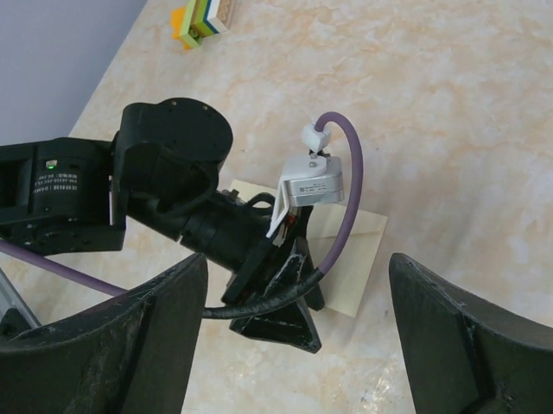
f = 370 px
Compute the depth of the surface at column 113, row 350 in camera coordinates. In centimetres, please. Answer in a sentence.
The surface at column 113, row 350 appears at a camera distance of 7.8cm.

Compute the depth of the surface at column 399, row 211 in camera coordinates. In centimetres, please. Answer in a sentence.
The surface at column 399, row 211 appears at a camera distance of 38.3cm.

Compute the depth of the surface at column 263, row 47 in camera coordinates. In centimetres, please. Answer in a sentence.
The surface at column 263, row 47 appears at a camera distance of 57.2cm.

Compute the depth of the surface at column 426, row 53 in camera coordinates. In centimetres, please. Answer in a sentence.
The surface at column 426, row 53 appears at a camera distance of 42.4cm.

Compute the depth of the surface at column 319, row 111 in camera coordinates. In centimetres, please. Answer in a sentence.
The surface at column 319, row 111 appears at a camera distance of 48.0cm.

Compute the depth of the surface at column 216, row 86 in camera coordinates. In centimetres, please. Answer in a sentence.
The surface at column 216, row 86 appears at a camera distance of 59.9cm.

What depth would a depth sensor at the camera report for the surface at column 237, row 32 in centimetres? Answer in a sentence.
The image puts the surface at column 237, row 32 at a depth of 61.6cm.

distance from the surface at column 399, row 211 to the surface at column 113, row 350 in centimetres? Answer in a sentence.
The actual distance between the surface at column 399, row 211 and the surface at column 113, row 350 is close to 34.6cm.

